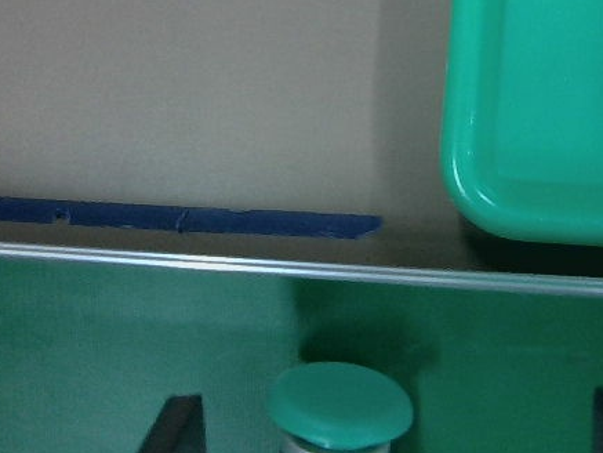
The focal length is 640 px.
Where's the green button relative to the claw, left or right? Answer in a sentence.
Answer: Aligning the TCP with the green button requires a shift to the left.
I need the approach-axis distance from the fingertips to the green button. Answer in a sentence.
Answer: Counting only the direction the gripper points, the green button is ahead of the jaw tips by 23 mm.
